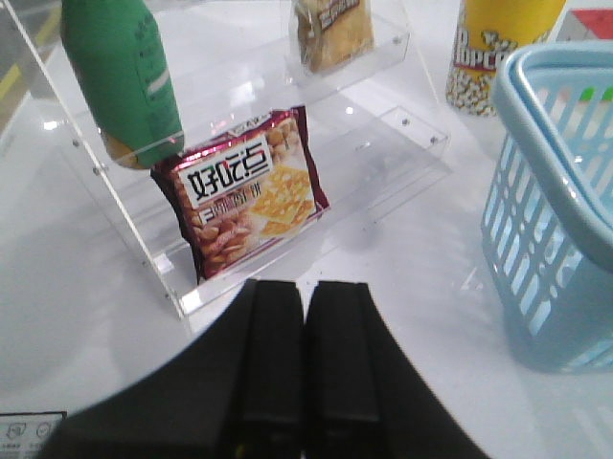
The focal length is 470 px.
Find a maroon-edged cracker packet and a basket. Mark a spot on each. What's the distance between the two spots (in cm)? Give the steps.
Maroon-edged cracker packet: at (243, 190), depth ≈ 39.4 cm
Basket: at (550, 286), depth ≈ 33.0 cm
Gap in the image plane ≈ 23.3 cm
Depth gap = 39.4 - 33.0 = 6.4 cm
Total distance = √(gap in the image plane² + depth gap²) = √(23.3² + 6.4²) = 24.2 cm
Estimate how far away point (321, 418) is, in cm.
7.0
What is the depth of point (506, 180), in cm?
38.5
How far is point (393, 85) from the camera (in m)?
0.654
